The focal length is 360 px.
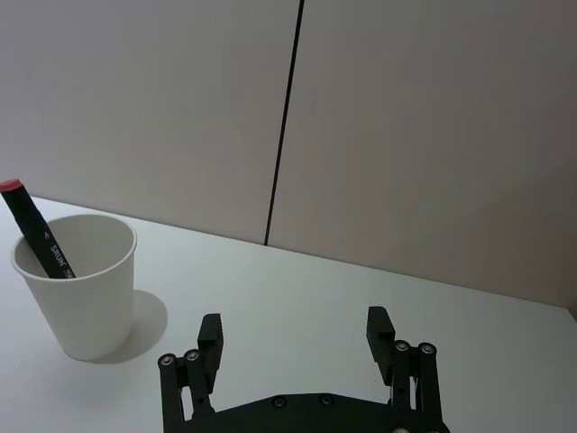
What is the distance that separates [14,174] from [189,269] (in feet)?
0.971

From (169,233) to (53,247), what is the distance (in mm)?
210

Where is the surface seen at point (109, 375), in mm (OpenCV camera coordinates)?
(-161, 144, 319)

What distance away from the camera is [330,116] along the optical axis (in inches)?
15.46

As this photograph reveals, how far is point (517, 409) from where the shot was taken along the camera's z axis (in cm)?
36.3

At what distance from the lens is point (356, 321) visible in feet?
1.375

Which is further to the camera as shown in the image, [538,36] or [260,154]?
[260,154]

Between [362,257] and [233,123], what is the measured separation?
0.815ft

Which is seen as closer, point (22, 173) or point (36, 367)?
point (36, 367)

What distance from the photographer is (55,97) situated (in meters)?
0.427

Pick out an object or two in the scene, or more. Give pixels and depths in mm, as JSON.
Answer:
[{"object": "cup", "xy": [77, 285], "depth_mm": 259}]

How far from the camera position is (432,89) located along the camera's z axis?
360mm

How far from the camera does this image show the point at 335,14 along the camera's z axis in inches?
13.29

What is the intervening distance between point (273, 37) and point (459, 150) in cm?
23.3

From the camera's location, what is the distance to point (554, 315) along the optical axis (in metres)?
0.482

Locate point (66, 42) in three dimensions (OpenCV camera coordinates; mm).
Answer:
(-244, -193, 389)

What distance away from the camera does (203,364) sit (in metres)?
0.148

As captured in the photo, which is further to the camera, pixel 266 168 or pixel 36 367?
pixel 266 168
